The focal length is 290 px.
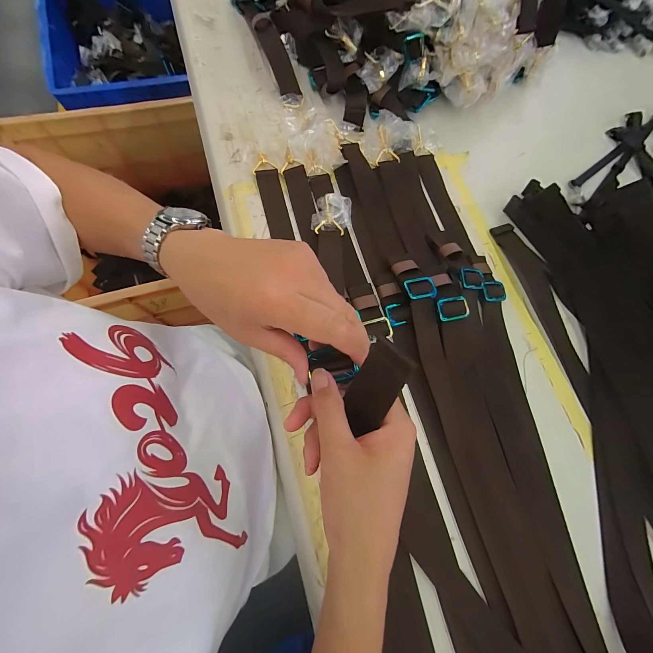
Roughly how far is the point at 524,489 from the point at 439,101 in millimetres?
673

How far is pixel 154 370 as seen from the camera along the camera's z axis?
25.1cm

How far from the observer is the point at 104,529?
7.10 inches

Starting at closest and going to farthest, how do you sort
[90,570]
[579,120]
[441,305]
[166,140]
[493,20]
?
[90,570] < [441,305] < [493,20] < [579,120] < [166,140]

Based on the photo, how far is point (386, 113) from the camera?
0.488 m

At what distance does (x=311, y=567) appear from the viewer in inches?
12.89

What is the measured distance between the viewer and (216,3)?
0.575 metres

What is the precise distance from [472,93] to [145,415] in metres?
0.689

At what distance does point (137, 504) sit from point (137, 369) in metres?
0.096

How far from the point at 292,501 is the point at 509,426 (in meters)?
0.300

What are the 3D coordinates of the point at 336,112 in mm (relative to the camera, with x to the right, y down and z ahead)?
(19, -396, 544)

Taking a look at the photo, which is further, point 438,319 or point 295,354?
point 438,319

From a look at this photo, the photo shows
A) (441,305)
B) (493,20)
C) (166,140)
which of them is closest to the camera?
(441,305)

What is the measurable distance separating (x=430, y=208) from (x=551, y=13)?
1.281ft

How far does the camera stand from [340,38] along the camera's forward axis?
498 millimetres

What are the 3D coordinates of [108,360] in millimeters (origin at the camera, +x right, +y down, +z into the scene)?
(-162, 25, 219)

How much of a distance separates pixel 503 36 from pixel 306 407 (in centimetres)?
65.7

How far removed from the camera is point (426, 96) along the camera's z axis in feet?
1.724

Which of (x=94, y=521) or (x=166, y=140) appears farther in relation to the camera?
(x=166, y=140)

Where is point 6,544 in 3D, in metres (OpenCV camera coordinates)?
(-0.152, 0.103, 0.140)

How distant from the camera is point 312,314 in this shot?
7.83 inches

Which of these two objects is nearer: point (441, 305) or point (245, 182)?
point (441, 305)

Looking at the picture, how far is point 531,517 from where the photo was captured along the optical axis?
1.199ft
